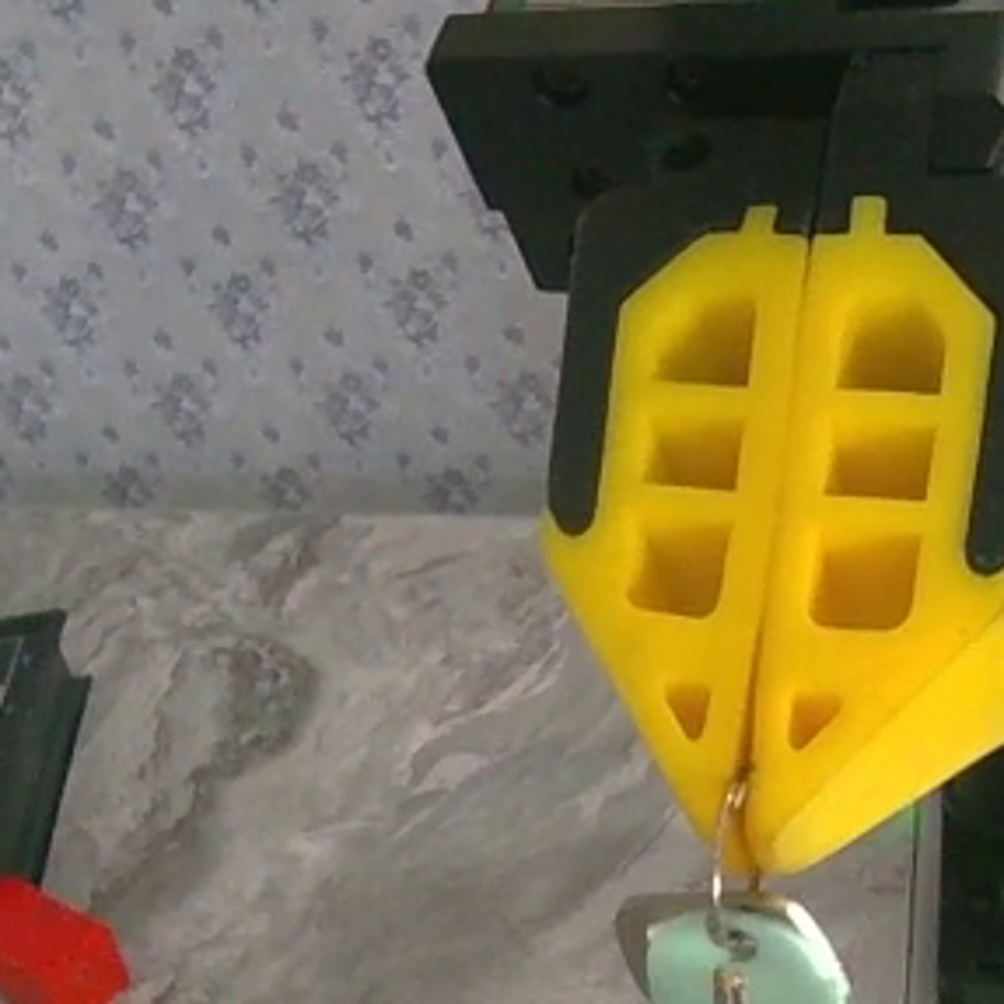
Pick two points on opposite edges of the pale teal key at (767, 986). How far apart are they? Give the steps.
True span ≈ 2.2 cm
Endpoints: (638, 986), (848, 986)
Span in the image = 848 − 638 = 210 px
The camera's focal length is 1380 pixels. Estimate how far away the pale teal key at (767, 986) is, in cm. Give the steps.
Distance = focal length × true span ÷ span in the image = 1380 × 2.2 ÷ 210 = 14.5 cm
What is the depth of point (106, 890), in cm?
55.4
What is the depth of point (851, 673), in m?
0.13
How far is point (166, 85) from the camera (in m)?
0.77
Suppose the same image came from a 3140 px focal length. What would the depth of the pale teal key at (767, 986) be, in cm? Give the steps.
Distance = focal length × true span ÷ span in the image = 3140 × 2.2 ÷ 210 = 32.9 cm
